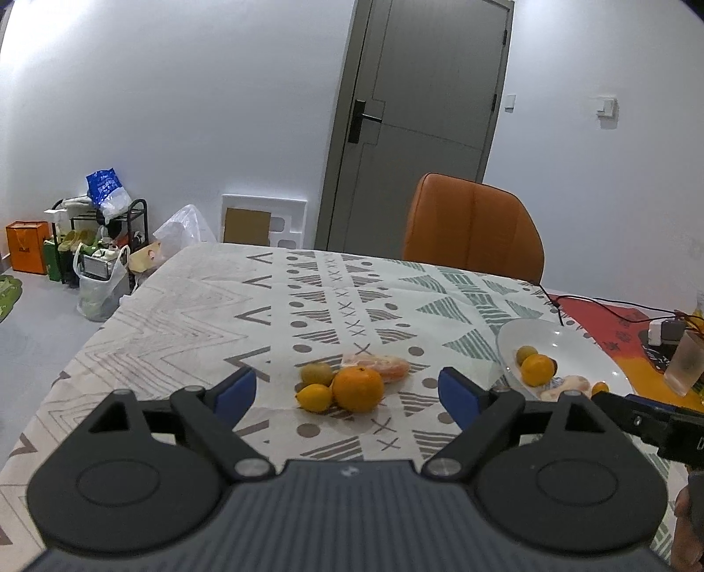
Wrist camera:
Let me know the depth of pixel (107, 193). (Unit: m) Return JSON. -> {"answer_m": 1.304}
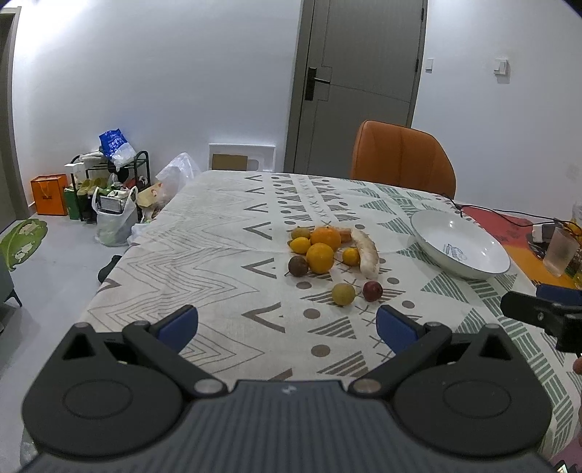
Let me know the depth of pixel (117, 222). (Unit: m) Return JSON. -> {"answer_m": 1.424}
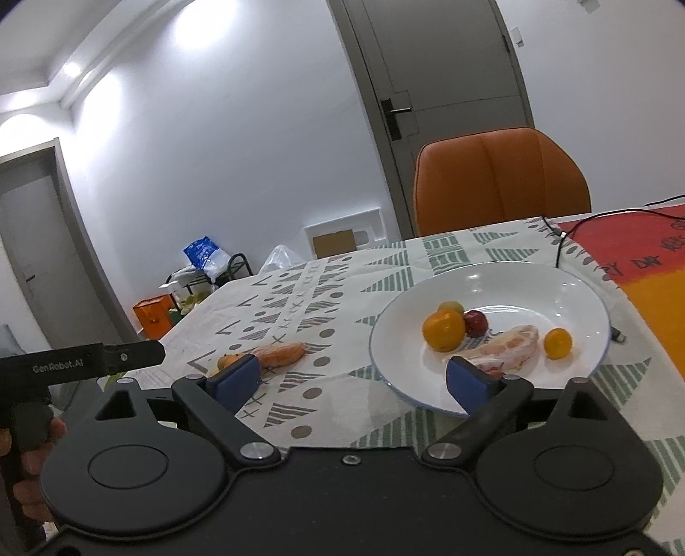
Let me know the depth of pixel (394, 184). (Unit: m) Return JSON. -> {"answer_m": 1.653}
